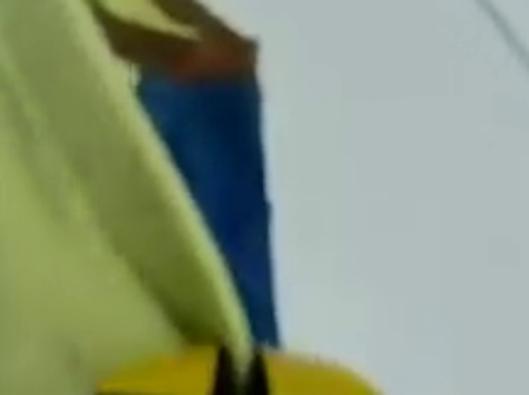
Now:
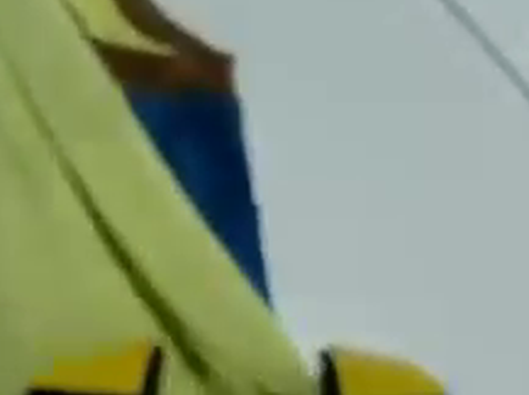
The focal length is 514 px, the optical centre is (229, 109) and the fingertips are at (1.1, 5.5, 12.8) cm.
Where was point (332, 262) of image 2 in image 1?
[341, 267]
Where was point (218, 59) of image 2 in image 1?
[242, 45]
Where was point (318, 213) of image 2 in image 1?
[332, 215]
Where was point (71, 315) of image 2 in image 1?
[77, 317]
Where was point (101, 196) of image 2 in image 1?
[104, 189]
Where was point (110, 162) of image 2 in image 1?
[116, 153]
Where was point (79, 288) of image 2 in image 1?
[84, 288]
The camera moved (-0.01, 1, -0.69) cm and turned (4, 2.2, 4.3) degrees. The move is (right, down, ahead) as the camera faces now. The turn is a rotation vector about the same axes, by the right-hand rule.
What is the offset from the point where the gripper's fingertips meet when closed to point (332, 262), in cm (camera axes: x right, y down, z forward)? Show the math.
Match in image 1: (341, 267)
Lens distortion: small
Without the rotation = (341, 267) rotated by (-4, -2.2, -4.3) degrees = (336, 297)
Disparity in y = 297 - 262 = 35 px
Pixels from centre = 297 - 109 = 188 px
Depth = (focal length * move down - pixels from centre * move ahead) / disparity = (514 * 1 - 188 * (-0.69)) / 35 = (514 - (-129.72)) / 35 = 643.72 / 35 = 18.4 cm
Right of the camera ~ 3.9 cm
Down from the camera ~ 5.7 cm
From the fingertips = (right, down, depth) - fingertips = (3.9, 5.7, 18.4) - (1.1, 5.5, 12.8) = (2.8, 0.2, 5.6) cm
Between the fingers? no
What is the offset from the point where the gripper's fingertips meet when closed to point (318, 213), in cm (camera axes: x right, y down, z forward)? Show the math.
Match in image 1: (332, 215)
Lens distortion: small
Without the rotation = (332, 215) rotated by (-4, -2.2, -4.3) degrees = (322, 245)
Disparity in y = 245 - 213 = 32 px
Pixels from centre = 245 - 109 = 136 px
Depth = (focal length * move down - pixels from centre * move ahead) / disparity = (514 * 1 - 136 * (-0.69)) / 32 = (514 - (-93.84)) / 32 = 607.84 / 32 = 19.0 cm
Right of the camera ~ 3.4 cm
Down from the camera ~ 4.0 cm
From the fingertips = (right, down, depth) - fingertips = (3.4, 4.0, 19.0) - (1.1, 5.5, 12.8) = (2.3, -1.5, 6.2) cm
Between the fingers? no
